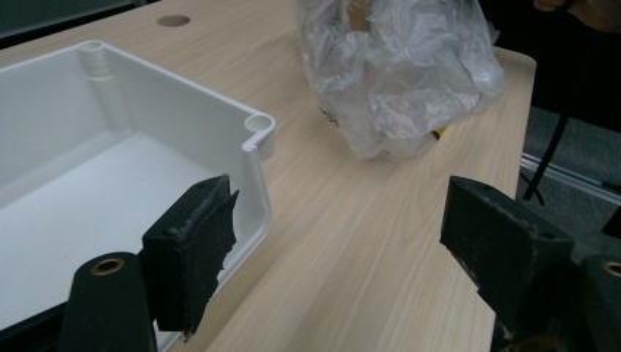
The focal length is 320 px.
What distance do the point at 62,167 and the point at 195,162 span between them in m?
0.11

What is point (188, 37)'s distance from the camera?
46.1cm

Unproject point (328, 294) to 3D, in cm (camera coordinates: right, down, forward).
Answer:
(1.2, 7.8, 21.0)

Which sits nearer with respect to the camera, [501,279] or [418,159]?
[501,279]

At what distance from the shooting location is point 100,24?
0.47 metres

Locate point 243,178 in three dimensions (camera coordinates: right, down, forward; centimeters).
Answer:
(-4.1, 0.1, 19.7)

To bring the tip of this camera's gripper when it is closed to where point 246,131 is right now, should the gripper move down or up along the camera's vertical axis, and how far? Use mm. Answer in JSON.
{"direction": "up", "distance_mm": 35}

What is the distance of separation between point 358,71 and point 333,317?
0.594 ft

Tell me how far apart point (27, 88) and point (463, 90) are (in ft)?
1.12

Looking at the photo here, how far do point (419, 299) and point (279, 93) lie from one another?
0.26 metres

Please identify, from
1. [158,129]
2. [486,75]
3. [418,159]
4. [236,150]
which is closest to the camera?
[236,150]

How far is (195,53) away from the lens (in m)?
0.43

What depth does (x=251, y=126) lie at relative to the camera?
0.654ft

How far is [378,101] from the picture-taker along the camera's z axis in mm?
257

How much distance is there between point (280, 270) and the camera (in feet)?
0.72

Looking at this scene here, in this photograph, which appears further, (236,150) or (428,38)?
(428,38)

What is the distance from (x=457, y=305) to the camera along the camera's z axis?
21.1 cm

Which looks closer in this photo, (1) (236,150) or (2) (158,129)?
(1) (236,150)

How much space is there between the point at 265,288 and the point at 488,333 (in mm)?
145

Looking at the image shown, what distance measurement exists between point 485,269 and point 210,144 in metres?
0.22

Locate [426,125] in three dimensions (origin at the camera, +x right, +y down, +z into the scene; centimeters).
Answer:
(9.4, -4.1, 25.6)

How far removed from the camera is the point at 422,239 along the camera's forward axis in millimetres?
244

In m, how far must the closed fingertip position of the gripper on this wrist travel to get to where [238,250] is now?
0.11

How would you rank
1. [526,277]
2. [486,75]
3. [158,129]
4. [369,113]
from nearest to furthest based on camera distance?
[526,277] → [369,113] → [158,129] → [486,75]

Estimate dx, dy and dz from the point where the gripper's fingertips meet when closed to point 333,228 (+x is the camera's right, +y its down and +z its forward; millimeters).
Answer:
(8, 33, 132)

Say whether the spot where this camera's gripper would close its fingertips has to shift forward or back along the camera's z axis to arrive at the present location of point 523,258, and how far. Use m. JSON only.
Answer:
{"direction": "back", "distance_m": 0.045}

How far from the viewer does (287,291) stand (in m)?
0.21
